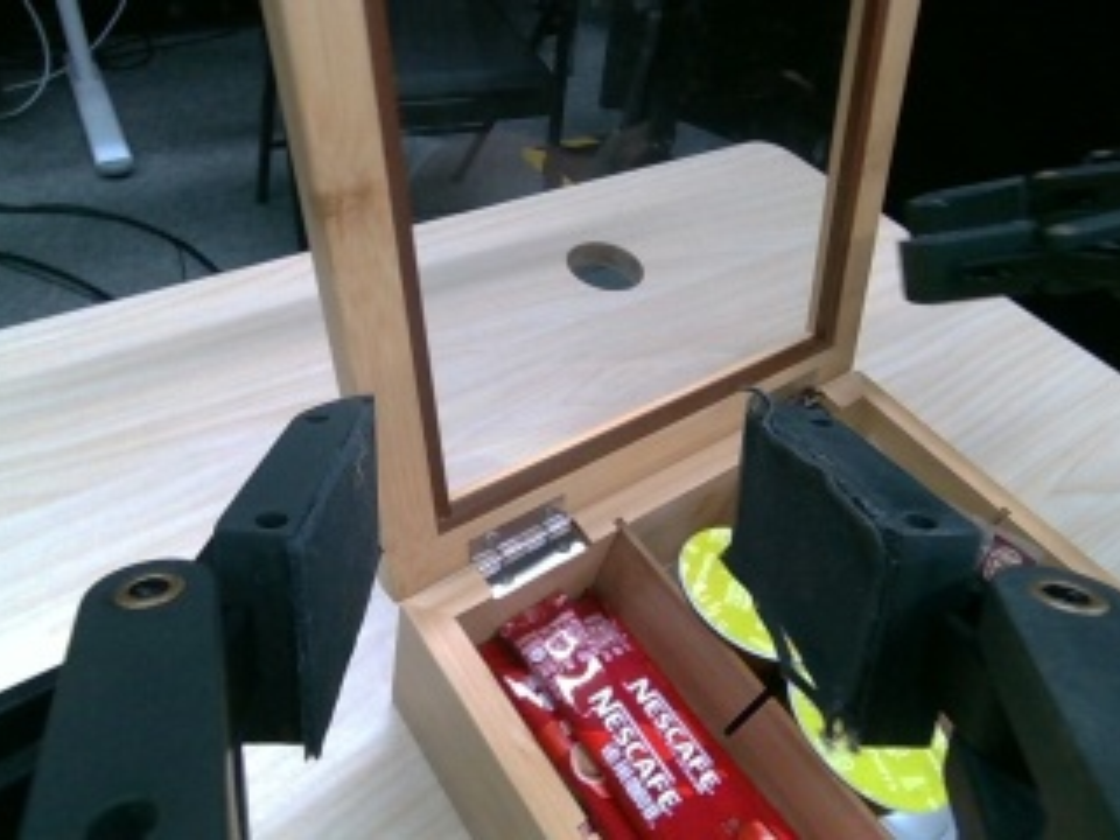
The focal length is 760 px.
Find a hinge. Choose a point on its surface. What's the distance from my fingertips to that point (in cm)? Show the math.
Where the fingertips would meet: at (561, 470), depth ≈ 11.4 cm
Hinge: at (519, 551), depth ≈ 24.7 cm
Ahead = object depth − fingertip depth = 24.7 − 11.4 = 13.3 cm
Right of the fingertips ≈ -0.2 cm
Down from the fingertips ≈ 3.5 cm
Total distance = √(ahead² + right² + down²) = √(13.3² + (-0.2)² + 3.5²) = 13.8 cm
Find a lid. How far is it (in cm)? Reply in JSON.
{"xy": [554, 383], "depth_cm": 24.7}
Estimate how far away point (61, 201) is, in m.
1.454
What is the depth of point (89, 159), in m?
1.552
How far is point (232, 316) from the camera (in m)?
0.409
